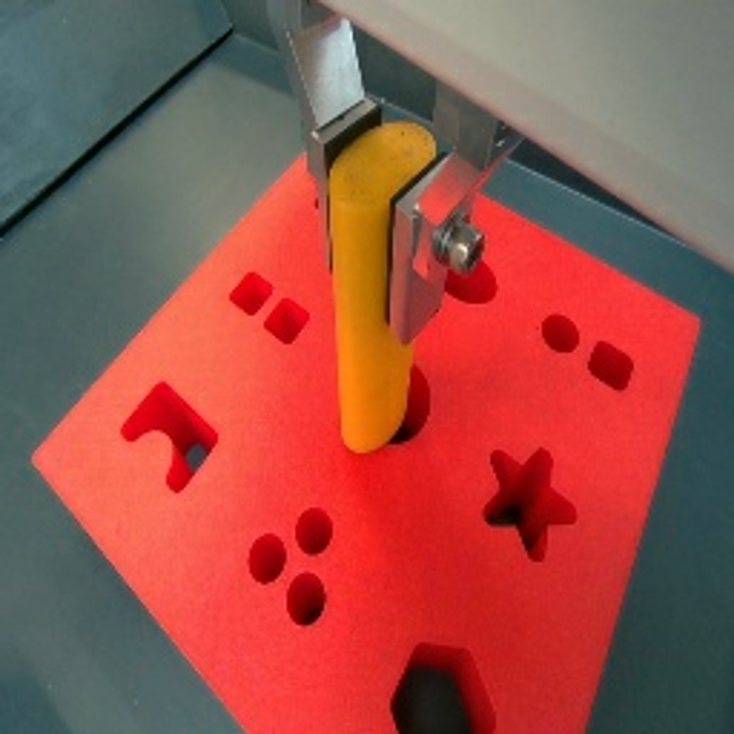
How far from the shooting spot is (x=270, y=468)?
7.62 inches

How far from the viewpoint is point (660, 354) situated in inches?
8.36

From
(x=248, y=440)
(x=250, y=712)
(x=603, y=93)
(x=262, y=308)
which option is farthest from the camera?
(x=262, y=308)

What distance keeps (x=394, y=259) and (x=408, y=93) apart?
282 mm

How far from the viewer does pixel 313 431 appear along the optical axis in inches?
7.89

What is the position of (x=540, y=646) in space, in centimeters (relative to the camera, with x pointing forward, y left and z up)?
(16.1, -6.6, -7.6)

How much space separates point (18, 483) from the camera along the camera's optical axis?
249 millimetres

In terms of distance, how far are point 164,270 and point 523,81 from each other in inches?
11.52

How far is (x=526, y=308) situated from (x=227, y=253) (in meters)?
0.161

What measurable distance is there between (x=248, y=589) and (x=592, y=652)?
12.8 centimetres

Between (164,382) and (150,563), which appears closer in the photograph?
(150,563)

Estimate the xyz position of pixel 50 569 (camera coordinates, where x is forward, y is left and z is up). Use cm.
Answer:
(22.8, 15.9, -7.8)

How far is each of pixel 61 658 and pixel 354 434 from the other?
0.164 m

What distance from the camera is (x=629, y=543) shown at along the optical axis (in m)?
0.175

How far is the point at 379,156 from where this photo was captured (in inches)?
4.92

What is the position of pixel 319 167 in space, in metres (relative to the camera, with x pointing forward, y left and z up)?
(0.129, 0.011, 0.043)

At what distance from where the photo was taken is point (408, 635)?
164 mm

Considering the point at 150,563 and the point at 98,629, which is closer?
the point at 150,563

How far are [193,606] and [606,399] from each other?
188 millimetres

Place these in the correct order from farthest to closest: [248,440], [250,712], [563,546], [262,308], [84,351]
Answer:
[84,351]
[262,308]
[248,440]
[563,546]
[250,712]

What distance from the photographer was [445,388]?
0.681 ft

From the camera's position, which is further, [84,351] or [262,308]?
[84,351]

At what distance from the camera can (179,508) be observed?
187 mm
